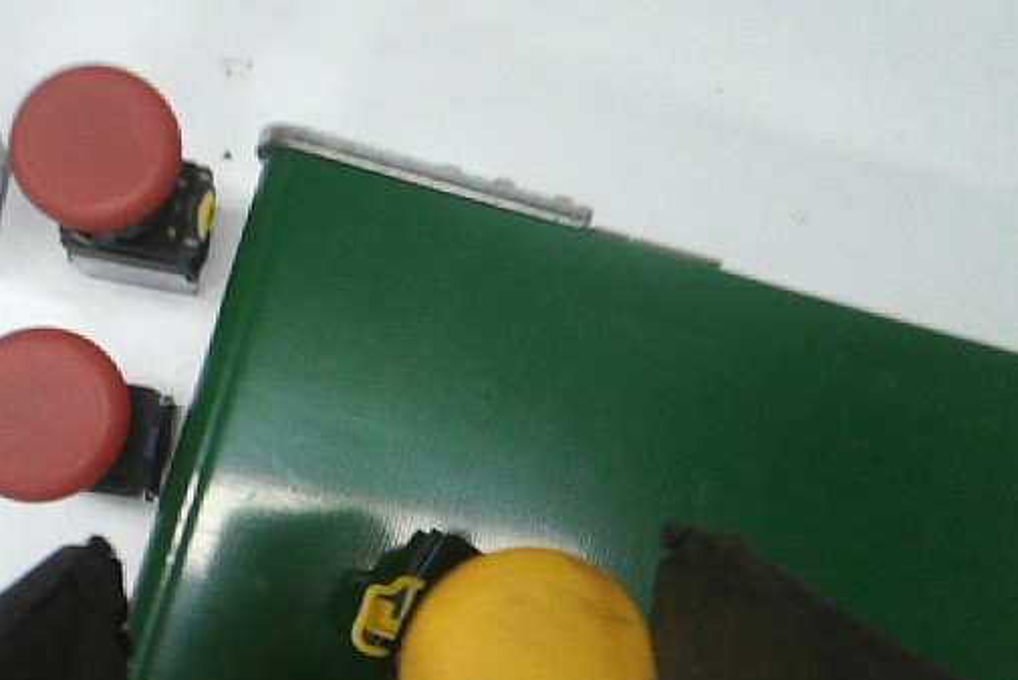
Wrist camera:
### the red button at (95, 146), width
Answer in metres.
0.038 m.

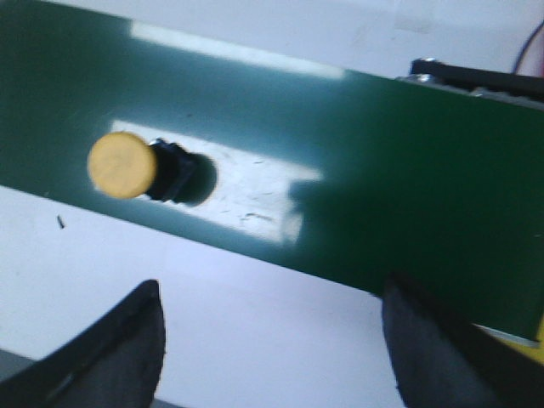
### the yellow button at (121, 163), width
Answer in metres.
0.037 m.

